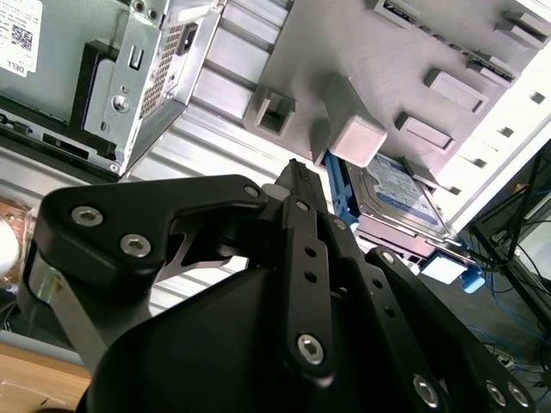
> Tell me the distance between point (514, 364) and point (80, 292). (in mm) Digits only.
2397
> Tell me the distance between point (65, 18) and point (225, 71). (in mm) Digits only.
175
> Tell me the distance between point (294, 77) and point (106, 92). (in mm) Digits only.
195
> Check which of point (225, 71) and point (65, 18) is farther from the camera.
point (225, 71)
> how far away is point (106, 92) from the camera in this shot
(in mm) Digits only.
178
